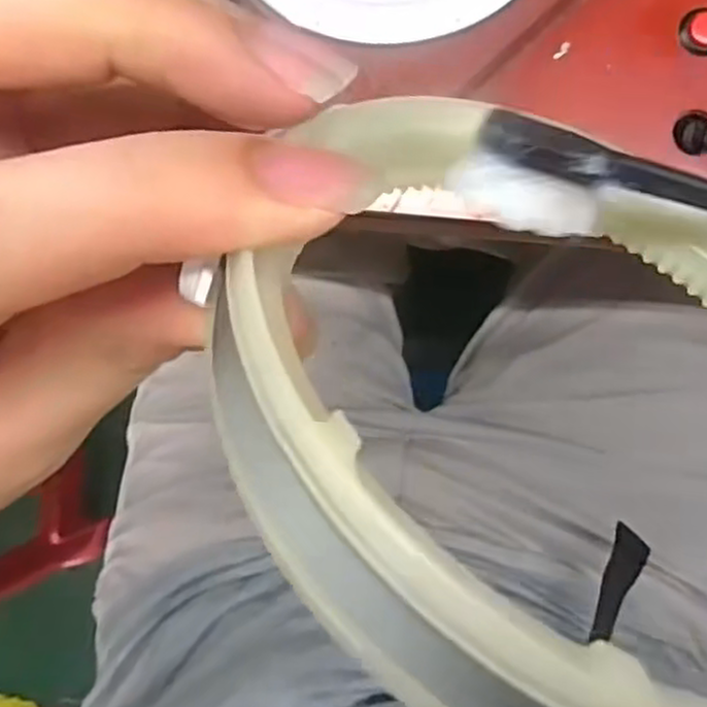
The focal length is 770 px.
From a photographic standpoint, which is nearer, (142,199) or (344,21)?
(142,199)

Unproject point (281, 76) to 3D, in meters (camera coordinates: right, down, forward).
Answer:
(-0.010, -0.040, 0.106)

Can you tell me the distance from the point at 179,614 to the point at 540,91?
0.36m

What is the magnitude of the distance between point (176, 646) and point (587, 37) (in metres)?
0.39

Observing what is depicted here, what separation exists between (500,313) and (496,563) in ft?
0.65

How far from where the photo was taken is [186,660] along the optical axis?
47.0 centimetres

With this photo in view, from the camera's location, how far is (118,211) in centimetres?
9.3

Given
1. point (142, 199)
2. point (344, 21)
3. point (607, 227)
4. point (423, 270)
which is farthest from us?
point (423, 270)

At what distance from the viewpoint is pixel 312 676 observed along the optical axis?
1.340 ft

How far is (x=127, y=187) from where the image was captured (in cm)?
9.3

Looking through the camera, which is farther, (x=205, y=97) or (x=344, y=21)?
(x=344, y=21)

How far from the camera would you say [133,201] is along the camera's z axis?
0.09 metres

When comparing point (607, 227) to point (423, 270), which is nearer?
point (607, 227)

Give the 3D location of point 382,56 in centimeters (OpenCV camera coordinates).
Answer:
(1.0, -10.4, 25.4)

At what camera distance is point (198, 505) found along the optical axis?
1.607ft

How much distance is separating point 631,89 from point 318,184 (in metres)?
0.23

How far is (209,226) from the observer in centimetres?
9.6

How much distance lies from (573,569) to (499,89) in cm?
31.5

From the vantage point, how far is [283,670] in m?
0.41

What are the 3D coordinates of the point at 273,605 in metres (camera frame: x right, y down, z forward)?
(-0.042, 0.135, 0.459)

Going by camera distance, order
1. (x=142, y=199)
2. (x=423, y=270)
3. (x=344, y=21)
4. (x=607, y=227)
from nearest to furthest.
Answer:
(x=142, y=199) < (x=607, y=227) < (x=344, y=21) < (x=423, y=270)

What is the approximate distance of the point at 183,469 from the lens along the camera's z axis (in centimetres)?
50.4

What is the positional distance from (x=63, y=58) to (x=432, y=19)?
18.0cm
